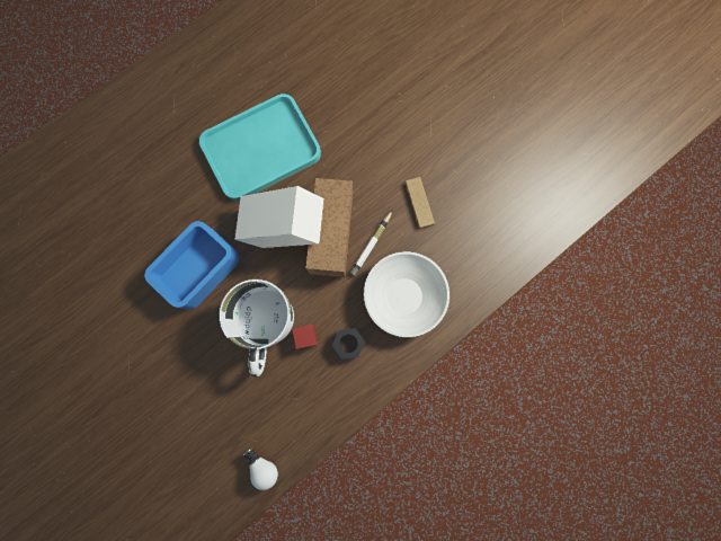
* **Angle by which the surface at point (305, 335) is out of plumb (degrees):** 90
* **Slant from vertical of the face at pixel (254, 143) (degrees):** 90
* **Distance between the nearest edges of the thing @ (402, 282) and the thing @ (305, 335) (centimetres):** 6.3
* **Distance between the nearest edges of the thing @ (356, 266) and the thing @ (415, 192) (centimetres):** 2.4
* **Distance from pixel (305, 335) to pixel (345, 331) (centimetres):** 4.4
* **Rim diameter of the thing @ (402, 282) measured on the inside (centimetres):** 9.0
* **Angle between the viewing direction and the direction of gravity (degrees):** 9
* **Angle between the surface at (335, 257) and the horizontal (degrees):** 0
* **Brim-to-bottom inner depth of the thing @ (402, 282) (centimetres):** 2.6
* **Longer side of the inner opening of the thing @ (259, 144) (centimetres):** 11.9
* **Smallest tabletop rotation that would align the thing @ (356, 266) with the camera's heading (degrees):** 31
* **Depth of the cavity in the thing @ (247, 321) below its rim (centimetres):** 5.5
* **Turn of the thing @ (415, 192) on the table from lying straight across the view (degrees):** 74
